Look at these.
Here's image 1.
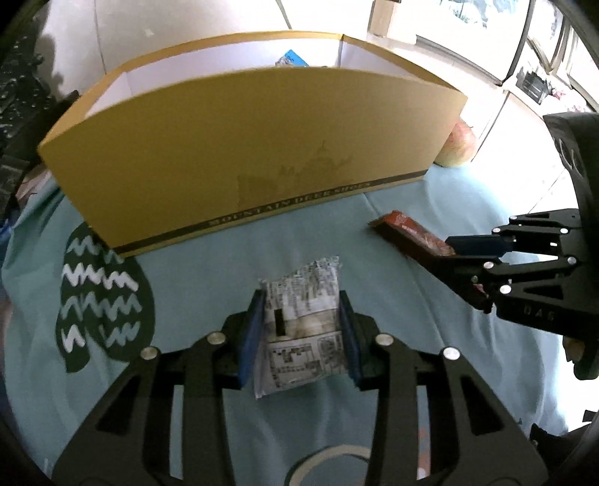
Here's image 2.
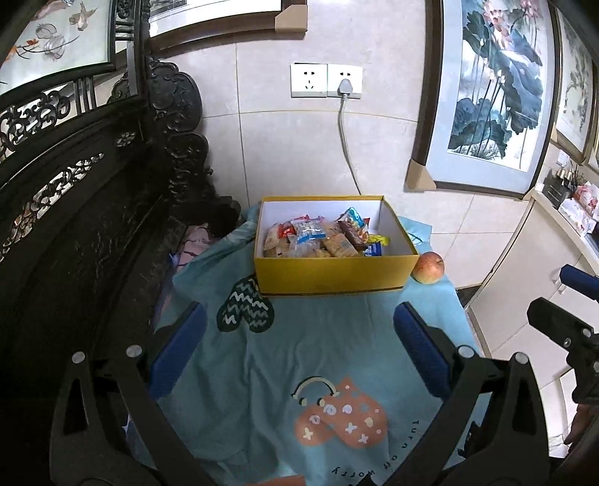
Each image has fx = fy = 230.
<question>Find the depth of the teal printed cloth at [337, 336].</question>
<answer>The camera's distance to the teal printed cloth at [337, 336] comes out to 41.6 cm.</answer>
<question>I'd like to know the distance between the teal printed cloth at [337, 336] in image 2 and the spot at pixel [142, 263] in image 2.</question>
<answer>The teal printed cloth at [337, 336] in image 2 and the spot at pixel [142, 263] in image 2 sit about 43.4 cm from each other.</answer>
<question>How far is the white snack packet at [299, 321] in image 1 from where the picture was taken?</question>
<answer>The distance from the camera to the white snack packet at [299, 321] in image 1 is 10.4 cm.</answer>
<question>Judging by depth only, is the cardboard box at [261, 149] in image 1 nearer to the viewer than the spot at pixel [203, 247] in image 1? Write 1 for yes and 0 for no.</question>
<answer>1</answer>
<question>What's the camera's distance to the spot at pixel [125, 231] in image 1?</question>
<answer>The camera is separated from the spot at pixel [125, 231] in image 1 by 13.2 cm.</answer>
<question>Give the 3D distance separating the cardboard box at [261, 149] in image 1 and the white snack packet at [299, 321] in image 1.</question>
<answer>As the crow flies, the cardboard box at [261, 149] in image 1 to the white snack packet at [299, 321] in image 1 is 9.8 cm.</answer>
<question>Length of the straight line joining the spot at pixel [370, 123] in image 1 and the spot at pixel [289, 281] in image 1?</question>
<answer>Measured point to point, the spot at pixel [370, 123] in image 1 and the spot at pixel [289, 281] in image 1 are 11.7 cm apart.</answer>
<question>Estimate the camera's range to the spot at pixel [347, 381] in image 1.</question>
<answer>The estimated depth of the spot at pixel [347, 381] in image 1 from the camera is 12.6 cm.</answer>
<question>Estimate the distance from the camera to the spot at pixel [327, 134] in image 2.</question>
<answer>The depth at the spot at pixel [327, 134] in image 2 is 54.7 cm.</answer>
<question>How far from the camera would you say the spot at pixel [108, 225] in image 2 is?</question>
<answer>From where the picture was taken, the spot at pixel [108, 225] in image 2 is about 31.7 cm away.</answer>
